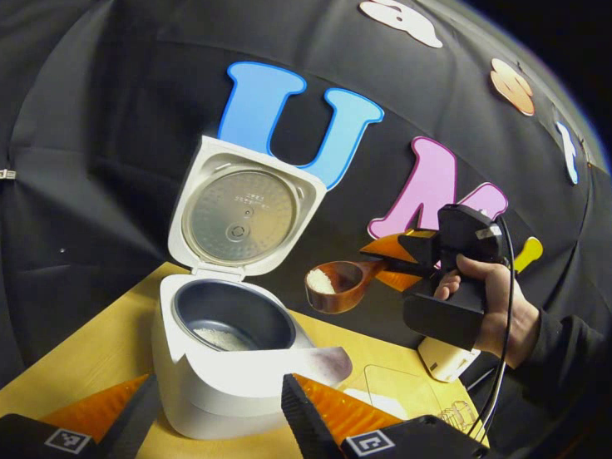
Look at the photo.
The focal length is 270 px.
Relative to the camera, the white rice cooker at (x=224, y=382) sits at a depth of 19.1 cm.
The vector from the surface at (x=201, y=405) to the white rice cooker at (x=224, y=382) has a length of 4.2 cm.
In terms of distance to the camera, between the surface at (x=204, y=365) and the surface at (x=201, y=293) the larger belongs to the surface at (x=201, y=293).
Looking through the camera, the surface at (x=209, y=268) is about 44.6 cm away.
